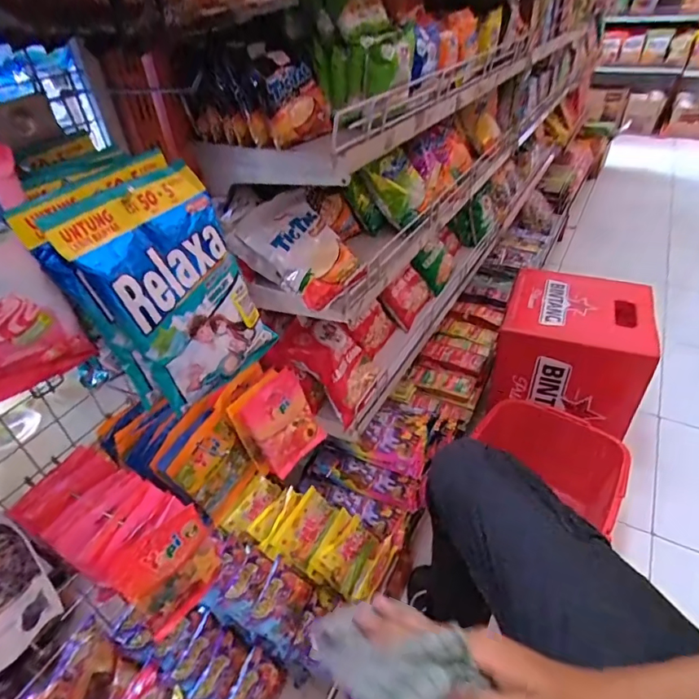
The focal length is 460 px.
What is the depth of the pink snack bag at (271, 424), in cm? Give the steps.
Endpoints: (248, 388), (309, 453)
Physical span ≈ 13.3 cm
Span in the image = sqrt((309 - 248)^2 + (453 - 388)^2) = 89 px
Distance = focal length * physical span / span in the image = 460 * 13.3 / 89 = 68.7 cm
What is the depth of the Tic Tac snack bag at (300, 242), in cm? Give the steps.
Endpoints: (256, 204), (343, 291)
Physical span ≈ 17.7 cm
Span in the image = sqrt((343 - 256)^2 + (291 - 204)^2) = 123 px
Distance = focal length * physical span / span in the image = 460 * 17.7 / 123 = 66.2 cm
